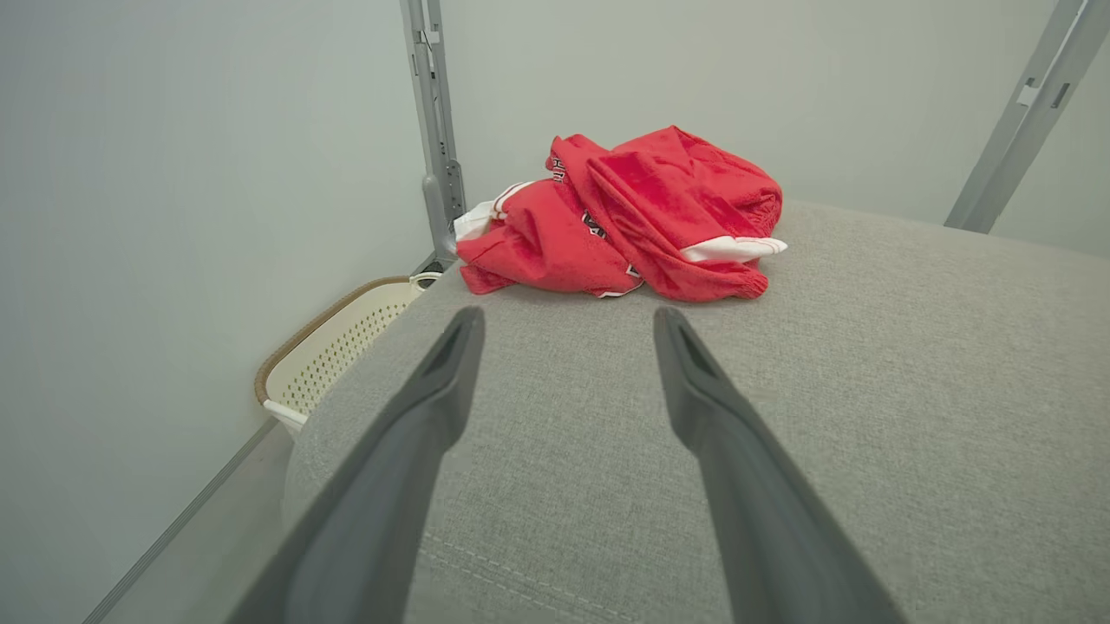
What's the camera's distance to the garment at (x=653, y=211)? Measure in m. 0.316 m.
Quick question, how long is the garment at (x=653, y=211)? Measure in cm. 28.0 cm.
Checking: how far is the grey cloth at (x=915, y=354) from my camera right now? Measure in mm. 273 mm.
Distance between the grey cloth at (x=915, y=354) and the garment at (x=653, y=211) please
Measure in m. 0.199 m.
